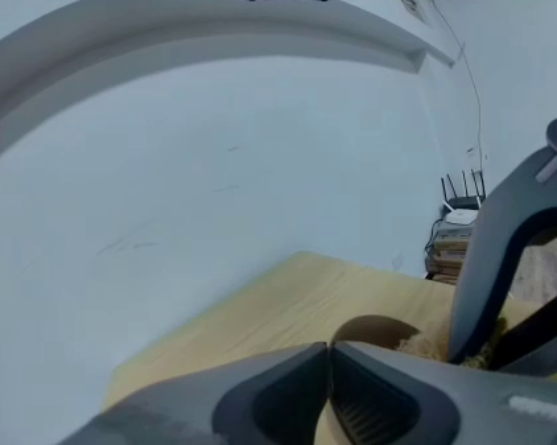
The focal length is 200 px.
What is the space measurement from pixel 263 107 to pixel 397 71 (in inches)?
33.40

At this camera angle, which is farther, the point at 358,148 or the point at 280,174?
the point at 358,148

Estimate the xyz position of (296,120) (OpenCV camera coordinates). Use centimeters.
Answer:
(4.4, -30.0, 55.9)

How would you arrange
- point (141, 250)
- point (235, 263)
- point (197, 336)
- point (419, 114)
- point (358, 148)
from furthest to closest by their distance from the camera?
point (419, 114) → point (358, 148) → point (235, 263) → point (141, 250) → point (197, 336)

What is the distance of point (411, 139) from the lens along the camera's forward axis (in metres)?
0.810

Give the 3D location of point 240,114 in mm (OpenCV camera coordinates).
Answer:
(-104, -278, 495)

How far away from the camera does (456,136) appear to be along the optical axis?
3.475 feet

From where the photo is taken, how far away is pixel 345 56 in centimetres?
64.5

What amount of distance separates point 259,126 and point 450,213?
1081 millimetres

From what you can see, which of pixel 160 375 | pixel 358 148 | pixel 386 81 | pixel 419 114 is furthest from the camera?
pixel 419 114

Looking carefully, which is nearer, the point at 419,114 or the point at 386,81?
the point at 386,81

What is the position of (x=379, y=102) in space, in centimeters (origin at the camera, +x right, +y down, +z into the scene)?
(40.4, -52.6, 71.4)

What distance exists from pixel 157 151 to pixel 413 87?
1.253 m

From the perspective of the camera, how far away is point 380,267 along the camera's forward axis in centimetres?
70.8

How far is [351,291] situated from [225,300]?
29.4 centimetres

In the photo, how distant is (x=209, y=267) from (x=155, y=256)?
0.400ft

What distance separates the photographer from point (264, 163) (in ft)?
1.708

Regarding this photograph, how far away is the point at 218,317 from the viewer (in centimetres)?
38.4

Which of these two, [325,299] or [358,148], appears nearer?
[325,299]

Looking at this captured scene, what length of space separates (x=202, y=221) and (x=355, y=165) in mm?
516

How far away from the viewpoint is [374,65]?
713 mm

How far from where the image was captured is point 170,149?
43.3 cm

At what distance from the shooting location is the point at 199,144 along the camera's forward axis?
458 millimetres
